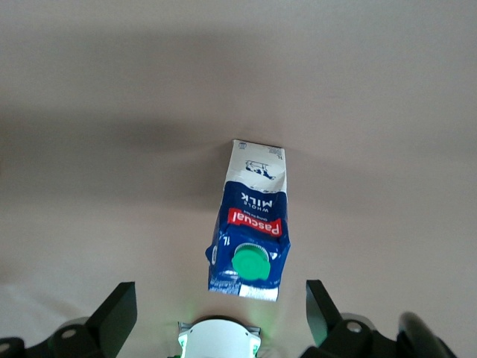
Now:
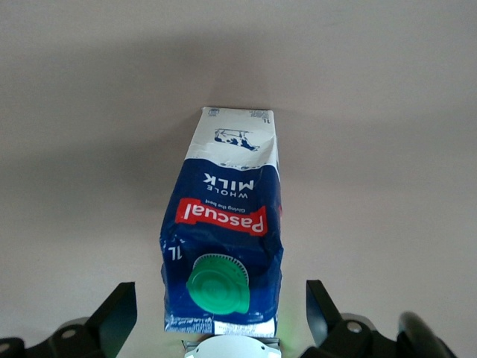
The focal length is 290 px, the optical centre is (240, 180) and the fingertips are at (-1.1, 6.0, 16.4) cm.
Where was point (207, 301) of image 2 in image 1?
[243, 271]
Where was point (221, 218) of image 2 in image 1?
[254, 223]
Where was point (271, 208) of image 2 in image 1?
[284, 220]
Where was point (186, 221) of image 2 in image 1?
[234, 223]
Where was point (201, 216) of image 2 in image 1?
[242, 220]
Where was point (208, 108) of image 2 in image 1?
[238, 141]
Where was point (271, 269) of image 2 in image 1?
[282, 256]
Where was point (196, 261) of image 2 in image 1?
[238, 247]
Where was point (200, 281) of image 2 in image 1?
[240, 259]
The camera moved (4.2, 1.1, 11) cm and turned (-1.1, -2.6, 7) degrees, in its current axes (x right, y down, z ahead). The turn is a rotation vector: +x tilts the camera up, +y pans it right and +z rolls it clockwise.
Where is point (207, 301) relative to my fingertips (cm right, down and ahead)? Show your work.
Match in image 1: (243, 271)
Lens distortion: small
Without the rotation = (243, 271) rotated by (1.1, 2.6, -7) degrees = (267, 263)
Parallax in x = 267 − 207 = 60 px
Pixels from centre = 267 − 240 = 27 px
Depth = (focal length × move right − pixels from centre × move ahead) / parallax = (290 × 4.2 − 27 × 11) / 60 = (1218 − 297) / 60 = 921 / 60 = 15.3 cm
Right of the camera = (x − centre x) × depth / focal length = (207 − 240) × 15.3 / 290 = -1.7 cm
Down from the camera = (y − centre y) × depth / focal length = (301 − 180) × 15.3 / 290 = 6.4 cm
From the fingertips = (right, down, depth) − fingertips = (-1.7, 6.4, 15.3) − (-1.1, 6.0, 16.4) = (-0.6, 0.4, -1.1) cm
Is that point where the fingertips would close? yes
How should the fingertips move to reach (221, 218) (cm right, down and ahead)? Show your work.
Match in image 1: (254, 223)
Lens distortion: small
Without the rotation = (254, 223) rotated by (1.1, 2.6, -7) degrees = (272, 215)
Parallax in x = 272 − 221 = 51 px
Pixels from centre = 272 − 240 = 32 px
Depth = (focal length × move right − pixels from centre × move ahead) / parallax = (290 × 4.2 − 32 × 11) / 51 = (1218 − 352) / 51 = 866 / 51 = 17.0 cm
Right of the camera = (x − centre x) × depth / focal length = (221 − 240) × 17.0 / 290 = -1.1 cm
Down from the camera = (y − centre y) × depth / focal length = (218 − 180) × 17.0 / 290 = 2.2 cm
From the fingertips = (right, down, depth) − fingertips = (-1.1, 2.2, 17.0) − (-1.1, 6.0, 16.4) = (0.0, -3.8, 0.6) cm
Is that point where the fingertips would close? no
